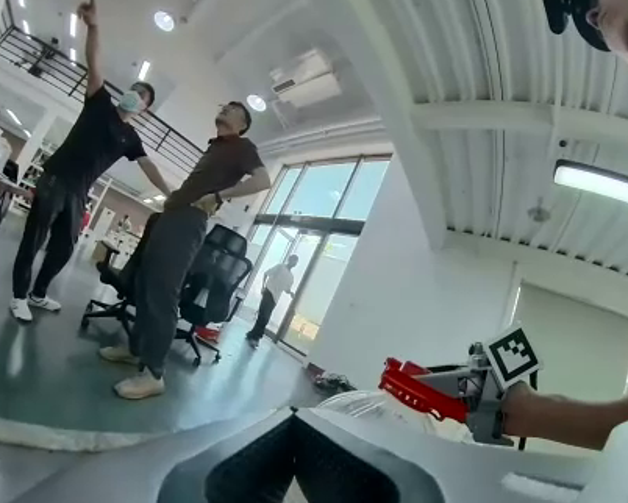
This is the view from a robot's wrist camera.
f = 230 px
**Question:** Can you tell me which is farther away, the spot at <202, 385> or the spot at <467, 241>?
**Answer:** spot at <467, 241>

**Question:** Judging from the image, how far is the spot at <314, 263> from the spot at <506, 255> in metres? Round it. Digits only.
**Answer:** 3.2

**Question:** For the spot at <82, 330> and the spot at <330, 199>, which is farther from the camera?
**Answer:** spot at <330, 199>

**Question:** How far into the scene is the spot at <305, 399>, counting from the camera in metres? Round it. Digits only.
**Answer:** 2.0

**Question:** Say the depth of the spot at <506, 255>. Report lengths in metres. Round it. Digits only.
**Answer:** 2.6

**Question:** Next, the distance between the spot at <305, 399> and the spot at <330, 199>. Report lengths in metres. Round it. Digits only.
**Answer:** 4.1

**Question:** Depth of the spot at <314, 263> from the viewer in metres? Round it. Digits only.
**Answer:** 4.6

